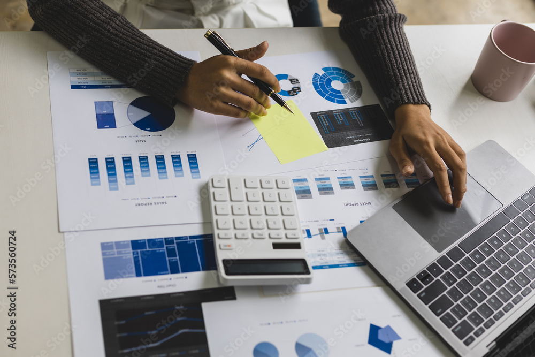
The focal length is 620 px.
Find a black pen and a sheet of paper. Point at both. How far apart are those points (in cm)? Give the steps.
Black pen: at (257, 81), depth ≈ 77.3 cm
Sheet of paper: at (322, 109), depth ≈ 80.6 cm
Gap across the image ≈ 9.0 cm
Depth gap = 80.6 - 77.3 = 3.3 cm
Distance = sqrt(gap across the image^2 + depth gap^2) = sqrt(9.0^2 + 3.3^2) = 9.6 cm
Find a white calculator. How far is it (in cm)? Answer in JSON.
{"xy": [257, 231], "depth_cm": 67.2}
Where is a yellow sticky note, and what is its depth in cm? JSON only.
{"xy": [288, 133], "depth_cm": 77.2}
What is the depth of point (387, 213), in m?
0.725
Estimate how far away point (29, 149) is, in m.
0.692
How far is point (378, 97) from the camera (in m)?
0.844
